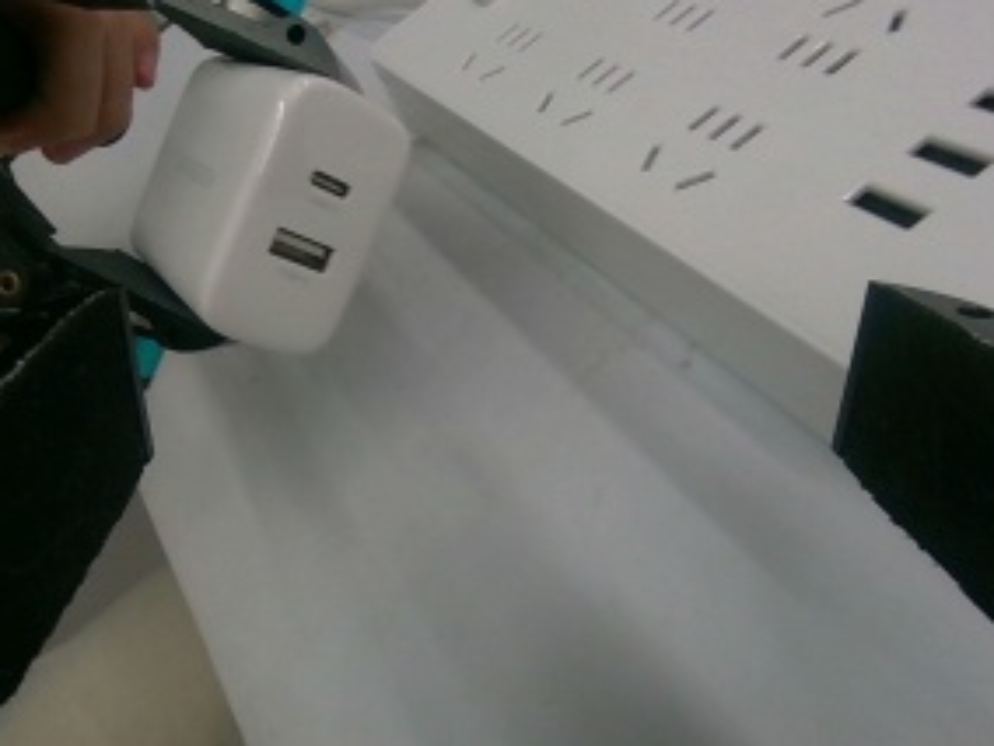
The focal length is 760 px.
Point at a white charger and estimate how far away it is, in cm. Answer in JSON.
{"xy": [285, 155], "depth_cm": 12.6}
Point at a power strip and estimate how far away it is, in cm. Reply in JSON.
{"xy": [782, 120], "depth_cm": 15.2}
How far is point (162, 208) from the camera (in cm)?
15.0
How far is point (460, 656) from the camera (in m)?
0.147
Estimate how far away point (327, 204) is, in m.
0.132
